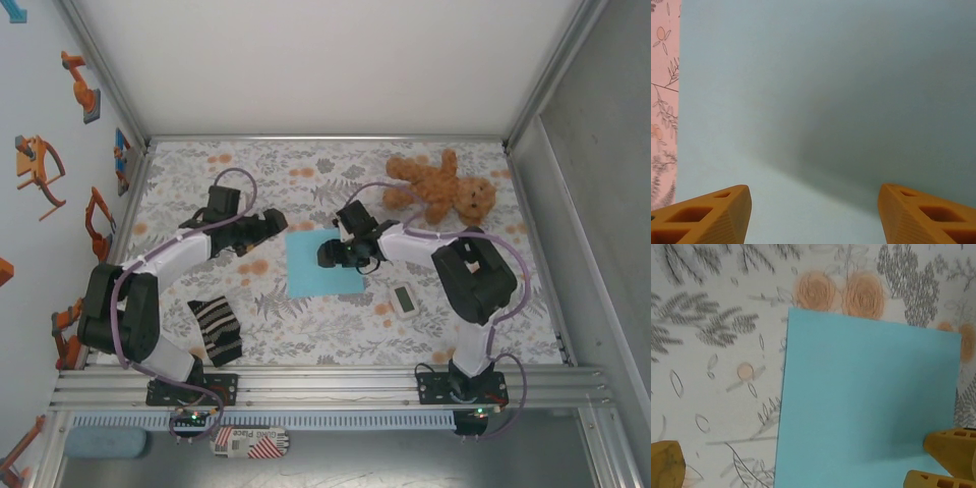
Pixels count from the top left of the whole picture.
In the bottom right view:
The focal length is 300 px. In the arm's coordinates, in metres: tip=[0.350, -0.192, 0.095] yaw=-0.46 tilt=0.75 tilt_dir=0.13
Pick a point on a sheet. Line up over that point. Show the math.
Sheet: pixel (863, 395)
Where the gripper would land: (731, 401)
Gap right in the image ≈ 0.098 m
Gap up in the image ≈ -0.012 m
Image right, in the arm's axes = (cos(yaw), sin(yaw)) = (cos(-0.46), sin(-0.46)) = (0.896, -0.444)
Image up, in the arm's axes = (-sin(yaw), cos(yaw)) = (0.444, 0.896)
Move = gap right * image right + gap up * image up = 0.098 * (0.896, -0.444) + (-0.012) * (0.444, 0.896) = (0.082, -0.054) m
New position = tip + move = (0.350, -0.192) + (0.082, -0.054) = (0.432, -0.246) m
Distance to move = sqrt(0.082^2 + (-0.054)^2) = 0.098 m
Lined up already (within 0.02 m)? 0.098 >= 0.02, so no
